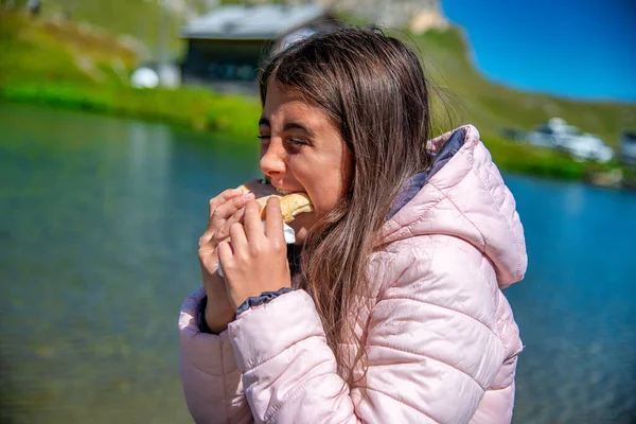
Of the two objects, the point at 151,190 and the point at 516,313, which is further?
the point at 151,190

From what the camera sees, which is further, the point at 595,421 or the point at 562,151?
the point at 562,151

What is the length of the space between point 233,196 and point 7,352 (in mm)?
3106

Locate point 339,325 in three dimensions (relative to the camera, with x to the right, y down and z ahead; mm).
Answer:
(58, 305, 1670)

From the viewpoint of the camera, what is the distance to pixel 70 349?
14.0 feet

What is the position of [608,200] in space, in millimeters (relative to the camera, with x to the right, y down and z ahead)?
(8537, -327, 18312)

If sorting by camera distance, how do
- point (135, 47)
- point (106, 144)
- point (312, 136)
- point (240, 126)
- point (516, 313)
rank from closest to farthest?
point (312, 136) → point (516, 313) → point (106, 144) → point (240, 126) → point (135, 47)

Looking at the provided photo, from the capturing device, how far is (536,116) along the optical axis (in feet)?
172

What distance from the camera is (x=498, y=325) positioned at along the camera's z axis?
1766 millimetres

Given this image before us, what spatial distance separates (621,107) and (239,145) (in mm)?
38736

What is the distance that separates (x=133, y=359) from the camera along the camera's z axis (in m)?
4.25

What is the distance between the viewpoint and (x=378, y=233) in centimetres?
167

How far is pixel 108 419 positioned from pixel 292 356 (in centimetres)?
245

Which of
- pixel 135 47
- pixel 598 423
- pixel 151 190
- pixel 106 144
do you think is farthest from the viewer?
pixel 135 47

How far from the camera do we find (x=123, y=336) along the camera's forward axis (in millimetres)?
4590

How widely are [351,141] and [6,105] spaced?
85.2ft

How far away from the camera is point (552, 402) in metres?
4.54

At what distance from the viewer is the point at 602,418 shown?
174 inches

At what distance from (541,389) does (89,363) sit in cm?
327

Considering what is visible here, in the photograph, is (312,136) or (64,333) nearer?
(312,136)

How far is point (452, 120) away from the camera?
7.39 ft

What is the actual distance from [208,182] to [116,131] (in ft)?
32.3

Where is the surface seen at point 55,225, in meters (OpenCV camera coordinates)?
(-3.13, 0.16, 7.45)
